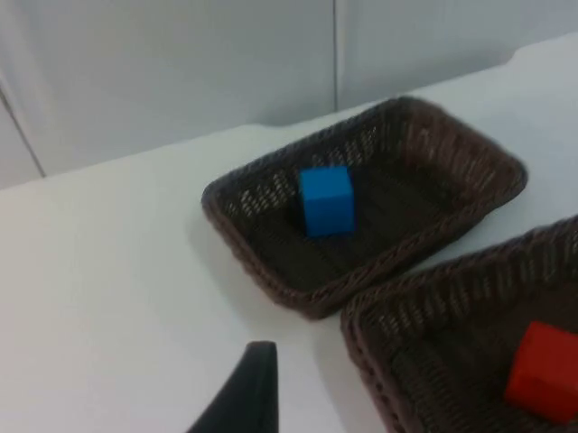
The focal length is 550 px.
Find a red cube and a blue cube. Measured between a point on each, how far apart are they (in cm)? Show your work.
Red cube: at (543, 385), depth: about 40.6 cm
Blue cube: at (326, 187), depth: about 54.7 cm
Difference across the image: about 21.4 cm
Depth difference = 54.7 - 40.6 = 14.1 cm
Straight-line distance = sqrt(difference across the image^2 + depth difference^2) = sqrt(21.4^2 + 14.1^2) = 25.6 cm
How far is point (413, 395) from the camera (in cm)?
45.3
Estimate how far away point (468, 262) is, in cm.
48.1
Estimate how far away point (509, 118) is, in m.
0.711
